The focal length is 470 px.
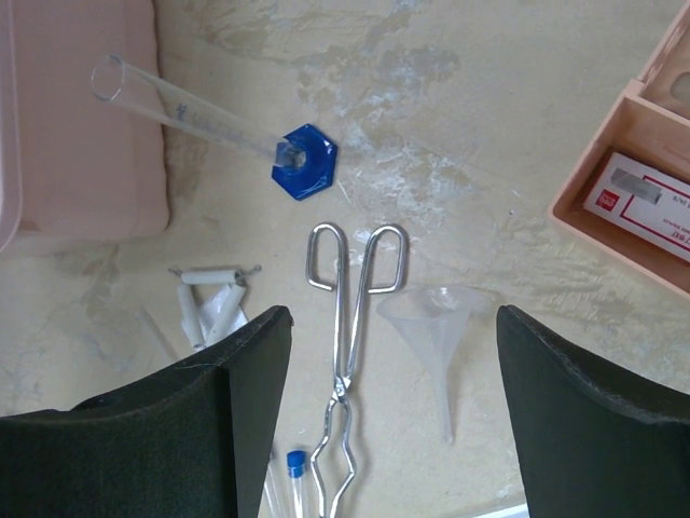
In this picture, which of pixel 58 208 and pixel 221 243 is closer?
pixel 58 208

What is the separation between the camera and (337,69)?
0.35m

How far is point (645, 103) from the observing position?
0.615 feet

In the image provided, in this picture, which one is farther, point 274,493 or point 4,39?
point 274,493

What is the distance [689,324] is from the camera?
0.25m

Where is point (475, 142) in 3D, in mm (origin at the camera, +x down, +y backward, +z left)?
(-78, -307, -88)

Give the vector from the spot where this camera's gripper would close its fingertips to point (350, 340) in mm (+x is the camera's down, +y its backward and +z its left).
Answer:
(41, -190, 11)

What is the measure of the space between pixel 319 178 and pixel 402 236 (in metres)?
0.08

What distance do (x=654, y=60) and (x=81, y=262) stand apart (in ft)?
1.59

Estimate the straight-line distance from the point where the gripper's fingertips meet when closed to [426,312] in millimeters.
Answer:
175

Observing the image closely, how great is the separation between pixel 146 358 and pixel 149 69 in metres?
0.25

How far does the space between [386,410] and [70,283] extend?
33.6 centimetres

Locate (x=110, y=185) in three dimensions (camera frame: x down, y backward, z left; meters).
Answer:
(-0.053, -0.358, 0.168)

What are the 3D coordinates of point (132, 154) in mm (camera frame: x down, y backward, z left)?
(-80, -383, 164)

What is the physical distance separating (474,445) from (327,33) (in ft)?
1.04

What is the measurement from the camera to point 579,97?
0.28 meters

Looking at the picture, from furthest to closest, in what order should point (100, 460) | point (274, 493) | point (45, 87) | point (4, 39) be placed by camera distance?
point (274, 493) > point (45, 87) > point (4, 39) > point (100, 460)

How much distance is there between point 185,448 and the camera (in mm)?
79

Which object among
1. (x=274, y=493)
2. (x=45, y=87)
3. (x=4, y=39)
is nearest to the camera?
(x=4, y=39)

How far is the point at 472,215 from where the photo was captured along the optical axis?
30.6 centimetres

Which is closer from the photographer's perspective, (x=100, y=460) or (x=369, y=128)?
(x=100, y=460)

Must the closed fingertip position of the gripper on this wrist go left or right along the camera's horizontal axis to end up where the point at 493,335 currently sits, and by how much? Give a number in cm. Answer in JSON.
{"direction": "right", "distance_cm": 8.2}

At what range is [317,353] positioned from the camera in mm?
355

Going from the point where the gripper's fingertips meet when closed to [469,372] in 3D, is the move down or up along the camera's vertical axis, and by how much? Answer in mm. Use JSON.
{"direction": "down", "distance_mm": 58}

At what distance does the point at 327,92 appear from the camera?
0.36 metres

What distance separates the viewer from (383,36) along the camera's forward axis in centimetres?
33.9

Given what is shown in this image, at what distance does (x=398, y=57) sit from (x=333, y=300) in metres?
0.18
